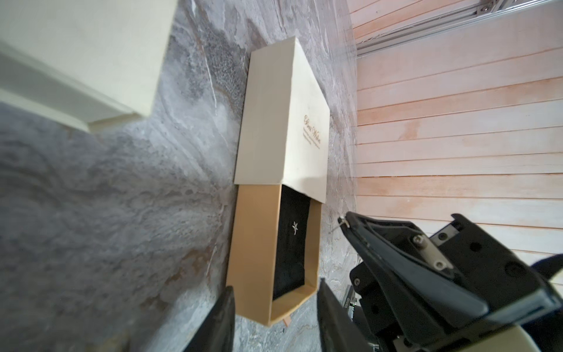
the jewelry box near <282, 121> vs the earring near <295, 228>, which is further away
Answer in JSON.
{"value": "earring"}

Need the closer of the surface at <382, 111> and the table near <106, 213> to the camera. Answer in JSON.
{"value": "table near <106, 213>"}

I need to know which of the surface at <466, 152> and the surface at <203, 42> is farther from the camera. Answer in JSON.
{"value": "surface at <466, 152>"}

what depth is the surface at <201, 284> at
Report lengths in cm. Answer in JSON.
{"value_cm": 10.3}

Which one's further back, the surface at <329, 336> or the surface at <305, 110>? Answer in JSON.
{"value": "surface at <305, 110>"}

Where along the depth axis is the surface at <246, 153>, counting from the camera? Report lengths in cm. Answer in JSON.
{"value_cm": 12.6}

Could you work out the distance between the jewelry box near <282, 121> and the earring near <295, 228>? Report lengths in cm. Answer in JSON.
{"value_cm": 8.3}

